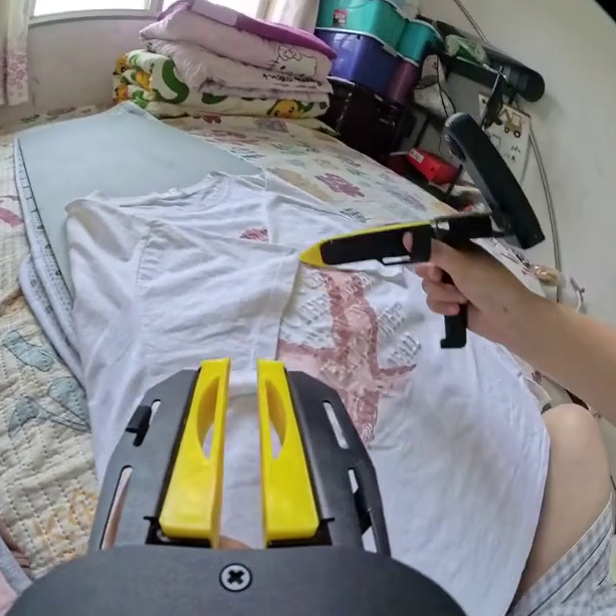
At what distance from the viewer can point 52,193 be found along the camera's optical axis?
54.5cm

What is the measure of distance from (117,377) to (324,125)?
2.735 metres

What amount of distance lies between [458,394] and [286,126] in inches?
85.70

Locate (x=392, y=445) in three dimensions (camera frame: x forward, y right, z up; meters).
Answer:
(0.388, 0.135, -0.198)

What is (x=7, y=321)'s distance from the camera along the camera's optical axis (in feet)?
0.996

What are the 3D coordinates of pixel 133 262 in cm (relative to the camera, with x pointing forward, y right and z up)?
(44.5, -30.8, 9.3)

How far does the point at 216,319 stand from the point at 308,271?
0.248 metres

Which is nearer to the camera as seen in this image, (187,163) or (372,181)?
(187,163)

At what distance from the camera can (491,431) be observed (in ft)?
1.633

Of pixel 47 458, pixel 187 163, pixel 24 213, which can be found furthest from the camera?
pixel 187 163

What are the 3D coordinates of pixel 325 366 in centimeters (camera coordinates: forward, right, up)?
(44.0, 2.8, -9.0)

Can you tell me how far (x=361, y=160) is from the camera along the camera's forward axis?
6.374ft

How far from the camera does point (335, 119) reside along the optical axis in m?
2.565

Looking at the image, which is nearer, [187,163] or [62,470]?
[62,470]

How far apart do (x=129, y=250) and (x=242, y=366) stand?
1.054 ft

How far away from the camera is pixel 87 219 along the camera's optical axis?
0.478 meters

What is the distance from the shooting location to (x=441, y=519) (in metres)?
0.331

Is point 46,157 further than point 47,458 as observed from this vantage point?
Yes

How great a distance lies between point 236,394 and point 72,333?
267 millimetres

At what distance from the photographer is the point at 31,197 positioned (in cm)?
51.8

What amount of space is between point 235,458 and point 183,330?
0.668 ft

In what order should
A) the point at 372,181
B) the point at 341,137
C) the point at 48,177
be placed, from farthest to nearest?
the point at 341,137, the point at 372,181, the point at 48,177

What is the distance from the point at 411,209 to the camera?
1.425 metres
